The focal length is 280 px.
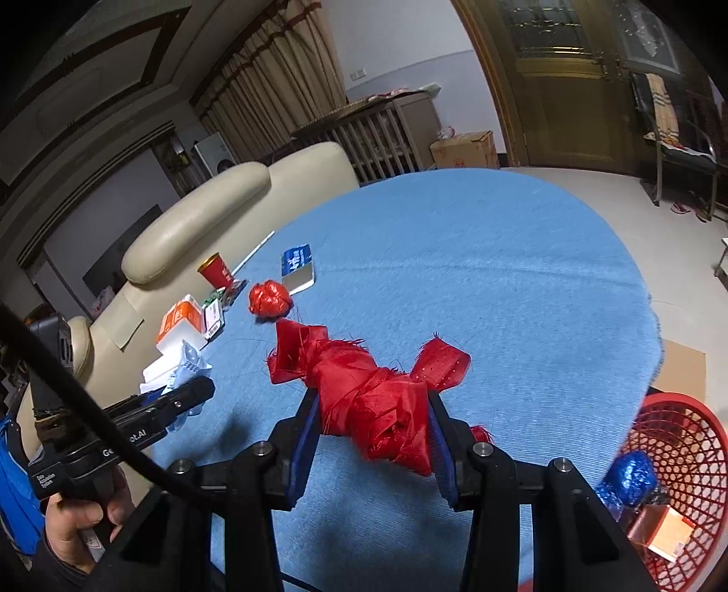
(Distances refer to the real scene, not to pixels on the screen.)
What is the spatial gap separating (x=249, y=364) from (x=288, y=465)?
1.089ft

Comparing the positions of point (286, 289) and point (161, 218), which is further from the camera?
point (161, 218)

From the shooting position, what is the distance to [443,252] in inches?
14.59

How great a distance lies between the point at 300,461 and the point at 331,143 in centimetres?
114.7

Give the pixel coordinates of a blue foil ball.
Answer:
(634, 471)

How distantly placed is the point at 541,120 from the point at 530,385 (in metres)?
2.55

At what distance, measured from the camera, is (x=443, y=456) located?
0.248ft

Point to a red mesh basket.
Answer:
[673, 437]

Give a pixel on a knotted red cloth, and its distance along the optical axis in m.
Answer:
(373, 392), 0.104 m

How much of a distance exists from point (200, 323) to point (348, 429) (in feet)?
1.64

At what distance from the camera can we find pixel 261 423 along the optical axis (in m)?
0.28

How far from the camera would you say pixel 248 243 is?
2.476 feet

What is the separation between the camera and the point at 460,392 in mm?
219

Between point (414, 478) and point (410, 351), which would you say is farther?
point (410, 351)

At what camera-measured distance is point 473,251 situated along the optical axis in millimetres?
345

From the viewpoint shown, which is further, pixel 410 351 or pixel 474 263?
pixel 474 263

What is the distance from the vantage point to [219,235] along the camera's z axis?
2.241 feet

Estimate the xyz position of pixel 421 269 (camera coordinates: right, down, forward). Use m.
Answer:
(0.071, -0.067, 0.360)

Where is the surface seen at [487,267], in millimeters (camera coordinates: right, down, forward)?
(144, -64, 313)

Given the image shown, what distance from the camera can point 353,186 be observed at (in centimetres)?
102.6
